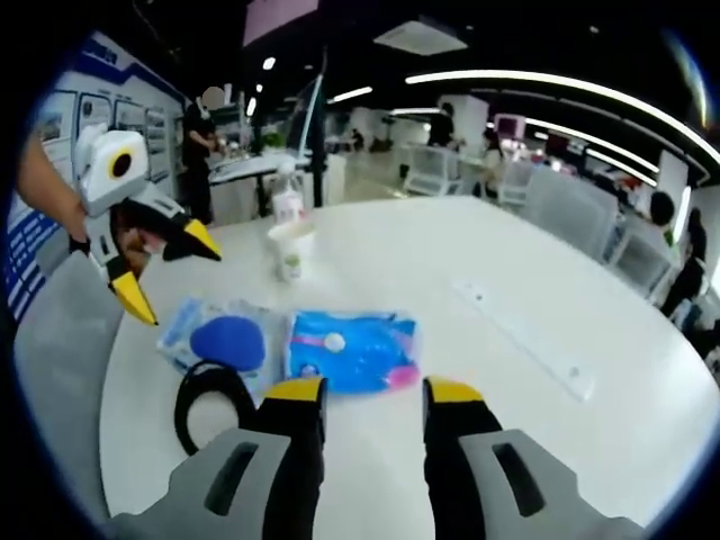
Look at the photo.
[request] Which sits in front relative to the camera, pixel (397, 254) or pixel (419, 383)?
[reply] Depth-wise, of pixel (397, 254) and pixel (419, 383), the nearer is pixel (419, 383).
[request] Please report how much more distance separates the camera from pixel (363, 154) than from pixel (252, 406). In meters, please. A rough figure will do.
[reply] Pixel (363, 154) is more remote from the camera than pixel (252, 406) by 4.47 m.
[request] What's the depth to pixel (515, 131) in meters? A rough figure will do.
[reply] The depth of pixel (515, 131) is 2.26 m.
